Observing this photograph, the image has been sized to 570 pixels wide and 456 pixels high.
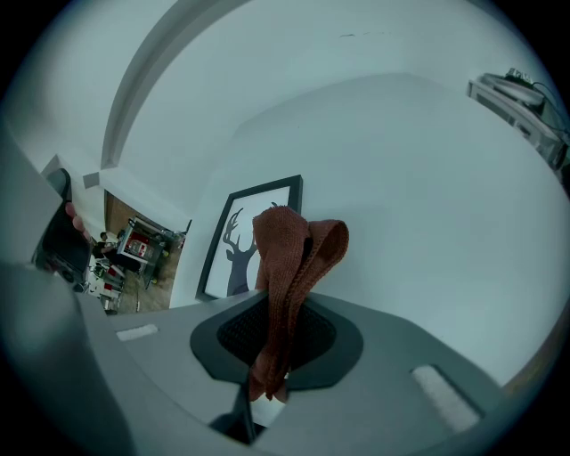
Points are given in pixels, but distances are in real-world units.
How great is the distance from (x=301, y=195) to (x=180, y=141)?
42.86 inches

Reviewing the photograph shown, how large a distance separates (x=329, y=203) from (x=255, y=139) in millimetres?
364

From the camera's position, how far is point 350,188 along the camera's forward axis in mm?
154

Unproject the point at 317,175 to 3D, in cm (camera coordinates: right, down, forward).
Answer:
(4.8, -7.3, 18.8)

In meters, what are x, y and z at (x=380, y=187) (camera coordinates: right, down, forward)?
(0.114, -0.044, 0.137)

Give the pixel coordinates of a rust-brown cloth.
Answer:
(289,259)

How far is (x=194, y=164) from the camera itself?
90.9 centimetres

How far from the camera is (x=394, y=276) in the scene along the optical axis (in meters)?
0.10

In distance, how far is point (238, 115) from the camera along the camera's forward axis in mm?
616

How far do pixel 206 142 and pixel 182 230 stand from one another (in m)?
1.42

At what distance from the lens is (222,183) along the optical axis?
0.32 metres

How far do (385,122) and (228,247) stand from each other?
1.188ft

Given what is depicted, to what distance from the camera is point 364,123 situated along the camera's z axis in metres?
0.20

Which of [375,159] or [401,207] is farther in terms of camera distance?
[375,159]

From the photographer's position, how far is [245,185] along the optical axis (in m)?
0.26

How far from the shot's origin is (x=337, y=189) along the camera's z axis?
6.39 inches

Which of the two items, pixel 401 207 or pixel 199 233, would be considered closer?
pixel 401 207

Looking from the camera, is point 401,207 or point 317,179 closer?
point 401,207
